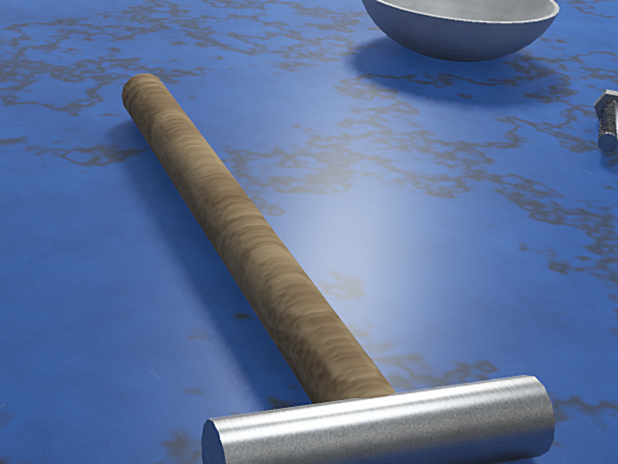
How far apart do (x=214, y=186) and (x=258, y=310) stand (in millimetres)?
88

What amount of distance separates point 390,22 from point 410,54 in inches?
1.48

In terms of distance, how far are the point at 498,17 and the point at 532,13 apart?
2.9 cm

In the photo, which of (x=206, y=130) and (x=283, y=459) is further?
(x=206, y=130)

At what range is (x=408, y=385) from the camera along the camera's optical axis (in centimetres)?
40.9

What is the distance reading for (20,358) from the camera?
1.314 feet

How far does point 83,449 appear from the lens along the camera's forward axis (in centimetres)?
35.7

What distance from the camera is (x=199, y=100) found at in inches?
26.16

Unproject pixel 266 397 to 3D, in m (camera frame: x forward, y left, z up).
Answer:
(0.393, 0.015, -0.058)

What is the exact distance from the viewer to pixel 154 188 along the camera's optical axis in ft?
1.783

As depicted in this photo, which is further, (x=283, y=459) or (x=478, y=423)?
(x=478, y=423)

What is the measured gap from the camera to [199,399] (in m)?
0.388

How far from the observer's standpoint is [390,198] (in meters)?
0.560

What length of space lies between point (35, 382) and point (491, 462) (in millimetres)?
156

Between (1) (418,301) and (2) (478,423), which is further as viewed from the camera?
(1) (418,301)

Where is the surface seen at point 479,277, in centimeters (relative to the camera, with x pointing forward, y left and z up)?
(49.1, -7.4, -2.0)

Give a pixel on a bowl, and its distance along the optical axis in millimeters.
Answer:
(463, 33), 741 millimeters

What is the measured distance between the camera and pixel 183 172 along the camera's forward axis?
51.5 cm
